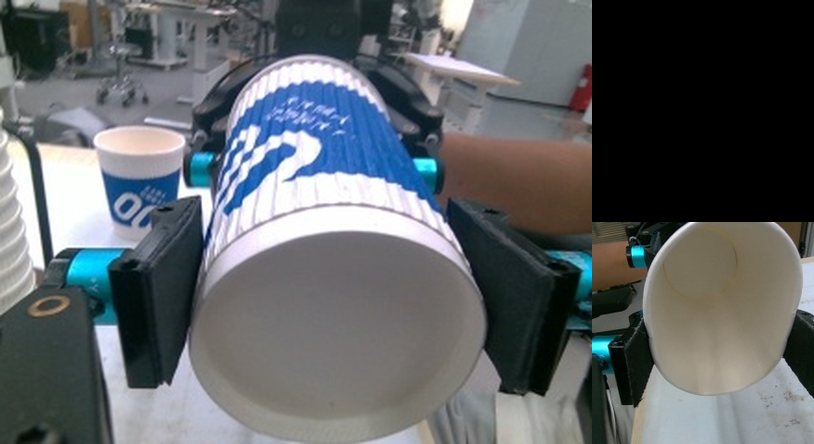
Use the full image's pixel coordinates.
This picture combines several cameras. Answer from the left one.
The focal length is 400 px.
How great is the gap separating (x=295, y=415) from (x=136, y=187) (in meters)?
0.305

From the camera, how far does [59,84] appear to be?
330.1 cm

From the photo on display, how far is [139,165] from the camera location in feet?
1.104

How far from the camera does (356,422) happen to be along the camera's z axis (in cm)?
8.7

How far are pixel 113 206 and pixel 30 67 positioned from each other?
12.977 ft

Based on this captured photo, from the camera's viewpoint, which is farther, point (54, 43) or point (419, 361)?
point (54, 43)

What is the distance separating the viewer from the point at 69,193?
1.464 feet

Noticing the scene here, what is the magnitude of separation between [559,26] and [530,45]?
0.312 m

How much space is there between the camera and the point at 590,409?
6.8cm

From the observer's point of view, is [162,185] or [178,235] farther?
[162,185]

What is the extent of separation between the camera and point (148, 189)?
13.87 inches

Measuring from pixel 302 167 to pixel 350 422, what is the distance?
56 mm

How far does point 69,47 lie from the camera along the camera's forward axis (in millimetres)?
3649

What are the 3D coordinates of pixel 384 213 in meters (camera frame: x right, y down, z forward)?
(0.015, -0.001, 0.069)

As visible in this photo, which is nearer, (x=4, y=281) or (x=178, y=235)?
(x=178, y=235)

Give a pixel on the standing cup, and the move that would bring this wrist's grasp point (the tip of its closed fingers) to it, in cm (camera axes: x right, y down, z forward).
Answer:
(139, 174), offset (-14.3, -4.7, 22.9)

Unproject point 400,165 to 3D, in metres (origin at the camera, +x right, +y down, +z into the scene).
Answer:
(0.024, -0.013, 0.091)

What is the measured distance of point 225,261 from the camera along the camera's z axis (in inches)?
2.84
